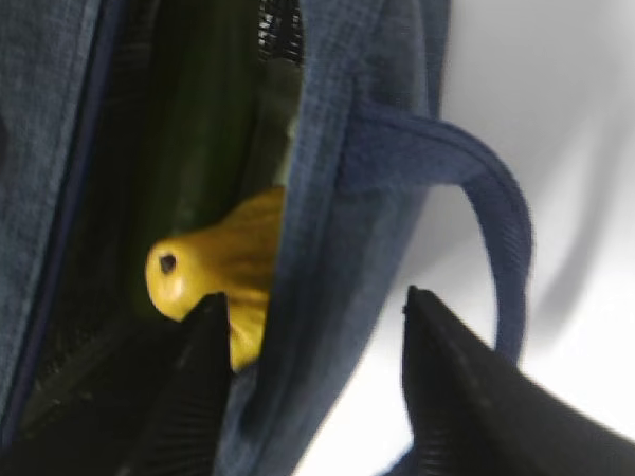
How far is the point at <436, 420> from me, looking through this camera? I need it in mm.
95
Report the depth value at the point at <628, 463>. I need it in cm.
6.0
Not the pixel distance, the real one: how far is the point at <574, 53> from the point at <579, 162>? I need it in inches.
1.8
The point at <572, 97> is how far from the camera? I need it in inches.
8.5
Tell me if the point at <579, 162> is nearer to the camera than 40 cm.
yes
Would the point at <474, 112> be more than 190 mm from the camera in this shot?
yes
